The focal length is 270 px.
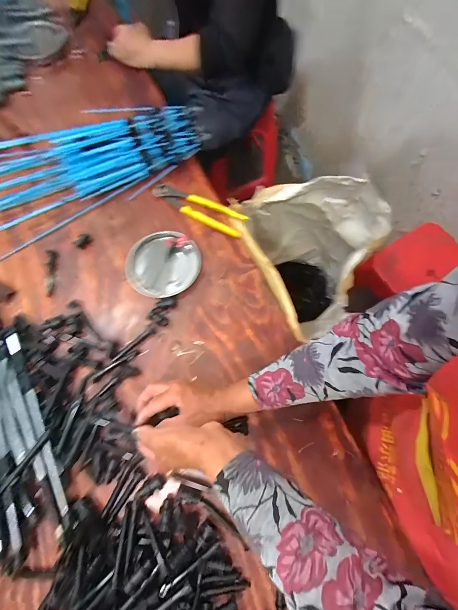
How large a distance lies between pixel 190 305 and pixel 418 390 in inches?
14.66

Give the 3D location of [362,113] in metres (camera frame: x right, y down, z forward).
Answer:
(0.507, -0.731, 1.026)

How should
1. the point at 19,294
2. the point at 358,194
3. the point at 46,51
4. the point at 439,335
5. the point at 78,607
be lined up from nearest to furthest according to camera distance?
the point at 439,335 < the point at 78,607 < the point at 19,294 < the point at 358,194 < the point at 46,51

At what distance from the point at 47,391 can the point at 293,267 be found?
0.871 metres

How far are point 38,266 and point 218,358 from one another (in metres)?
0.389

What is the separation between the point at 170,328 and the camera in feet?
1.652

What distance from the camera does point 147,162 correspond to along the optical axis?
57.5 cm

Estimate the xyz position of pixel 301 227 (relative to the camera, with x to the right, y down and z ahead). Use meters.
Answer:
(0.234, -0.250, 0.866)

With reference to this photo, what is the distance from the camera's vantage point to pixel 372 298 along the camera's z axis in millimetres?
820

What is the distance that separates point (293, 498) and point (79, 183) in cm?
66.0

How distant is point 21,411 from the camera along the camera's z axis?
1.446 feet

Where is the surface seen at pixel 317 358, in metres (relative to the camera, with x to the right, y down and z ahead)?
(0.109, 0.065, 0.329)

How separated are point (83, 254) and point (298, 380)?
47.6cm

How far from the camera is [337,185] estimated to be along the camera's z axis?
23.76 inches

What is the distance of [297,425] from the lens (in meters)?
0.458

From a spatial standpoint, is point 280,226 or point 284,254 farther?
point 284,254

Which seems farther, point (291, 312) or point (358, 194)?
point (358, 194)

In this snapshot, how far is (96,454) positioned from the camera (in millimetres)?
435

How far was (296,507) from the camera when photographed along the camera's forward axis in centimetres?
26.4

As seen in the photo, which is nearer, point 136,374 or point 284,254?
point 136,374

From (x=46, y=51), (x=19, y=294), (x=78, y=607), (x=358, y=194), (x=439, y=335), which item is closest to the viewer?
(x=439, y=335)

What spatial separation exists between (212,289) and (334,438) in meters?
0.339

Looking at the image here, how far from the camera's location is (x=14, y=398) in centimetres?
44.4
